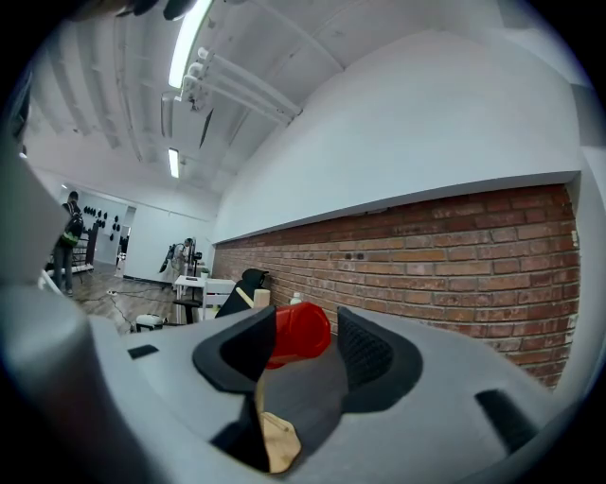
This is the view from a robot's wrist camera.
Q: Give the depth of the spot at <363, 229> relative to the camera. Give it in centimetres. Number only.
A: 73.3
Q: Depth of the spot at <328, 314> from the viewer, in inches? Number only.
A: 30.5
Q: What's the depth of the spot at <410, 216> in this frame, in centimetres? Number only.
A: 55.9
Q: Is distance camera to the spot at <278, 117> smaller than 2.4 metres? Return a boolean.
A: True
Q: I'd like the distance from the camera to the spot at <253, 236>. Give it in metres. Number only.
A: 1.841
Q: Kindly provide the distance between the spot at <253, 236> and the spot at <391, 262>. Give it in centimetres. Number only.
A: 166.0
